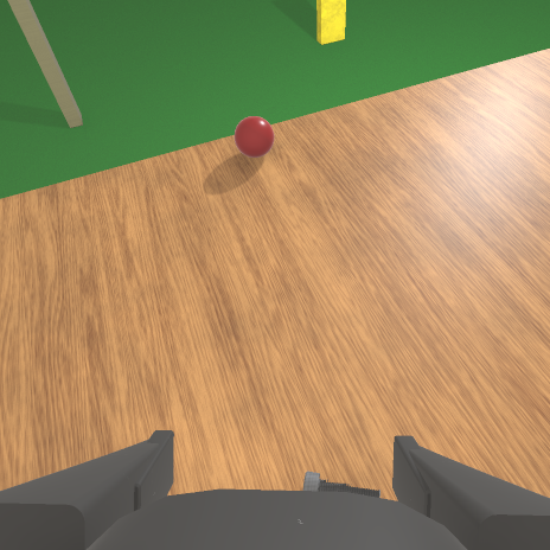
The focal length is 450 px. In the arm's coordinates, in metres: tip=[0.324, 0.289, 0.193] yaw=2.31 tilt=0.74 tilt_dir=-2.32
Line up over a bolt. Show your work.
Bolt: pixel (318, 484)
Where the gripper would land, going straight down: (300, 541)
Offset right in the image ≈ 0.009 m
Offset up in the image ≈ 0.025 m
Image right, in the arm's axes = (cos(yaw), sin(yaw)) = (cos(2.31), sin(2.31)) = (-0.674, 0.739)
Image up, in the arm's axes = (-sin(yaw), cos(yaw)) = (-0.739, -0.674)
Move = offset right · image right + offset up · image up = 0.009 · (-0.674, 0.739) + 0.025 · (-0.739, -0.674) = (-0.025, -0.010) m
Goal = tip + move = (0.324, 0.289) + (-0.025, -0.010) = (0.299, 0.279) m
Distance to move = √((-0.025)² + (-0.010)²) = 0.027 m
Lined up to begin with (within 0.02 m)? 0.027 ≥ 0.02, so no
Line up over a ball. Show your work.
Ball: pixel (254, 136)
Where the gripper would land, going straight down: (300, 541)
Offset right in the image ≈ -0.044 m
Offset up in the image ≈ 0.326 m
Image right, in the arm's axes = (cos(yaw), sin(yaw)) = (cos(2.31), sin(2.31)) = (-0.674, 0.739)
Image up, in the arm's axes = (-sin(yaw), cos(yaw)) = (-0.739, -0.674)
Move = offset right · image right + offset up · image up = -0.044 · (-0.674, 0.739) + 0.326 · (-0.739, -0.674) = (-0.211, -0.252) m
Goal = tip + move = (0.324, 0.289) + (-0.211, -0.252) = (0.113, 0.037) m
Distance to move = √((-0.211)² + (-0.252)²) = 0.329 m
Lined up to begin with (within 0.02 m)? 0.329 ≥ 0.02, so no
